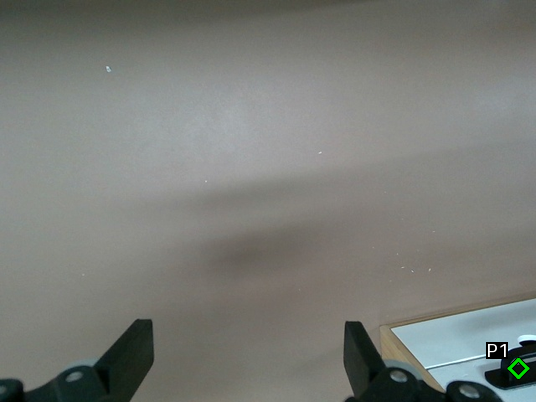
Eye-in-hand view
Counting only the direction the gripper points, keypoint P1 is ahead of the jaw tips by 22 centimeters.
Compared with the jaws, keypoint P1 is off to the right.
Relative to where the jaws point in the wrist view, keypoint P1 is 16 centimeters down.
